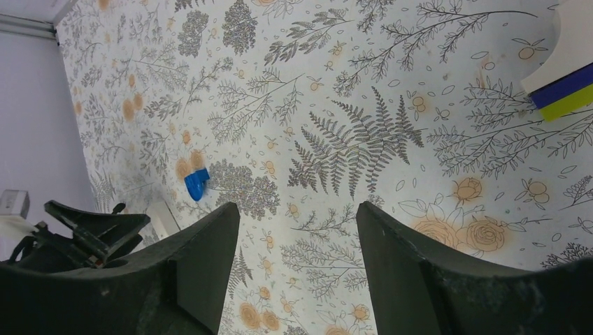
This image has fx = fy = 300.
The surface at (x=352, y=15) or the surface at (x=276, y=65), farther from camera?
the surface at (x=276, y=65)
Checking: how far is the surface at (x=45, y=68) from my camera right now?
approx. 73.0 centimetres
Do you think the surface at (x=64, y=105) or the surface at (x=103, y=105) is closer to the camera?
the surface at (x=103, y=105)
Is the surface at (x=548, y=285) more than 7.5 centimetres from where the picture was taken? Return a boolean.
false
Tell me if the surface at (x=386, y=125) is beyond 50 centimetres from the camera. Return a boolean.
false
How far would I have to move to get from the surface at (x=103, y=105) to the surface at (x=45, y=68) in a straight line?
approx. 29.6 centimetres
